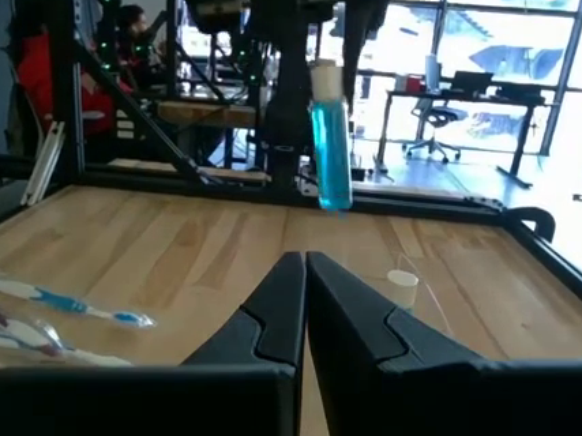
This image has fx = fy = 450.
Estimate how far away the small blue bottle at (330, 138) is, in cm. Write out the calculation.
Physical span ≈ 9.6 cm
Opposite edges: (325, 60), (336, 211)
Apparent span = sqrt((336 - 325)^2 + (211 - 60)^2) = 151 px
Depth = focal length * physical span / apparent span = 450 * 9.6 / 151 = 28.6 cm
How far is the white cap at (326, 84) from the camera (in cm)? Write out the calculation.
Physical span ≈ 2.4 cm
Opposite edges: (326, 60), (326, 100)
Apparent span = 100 - 60 = 40 px
Depth = focal length * physical span / apparent span = 450 * 2.4 / 40 = 27.0 cm
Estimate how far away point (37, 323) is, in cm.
36.5
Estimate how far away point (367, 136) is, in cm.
428.1
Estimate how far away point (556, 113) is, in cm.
397.9
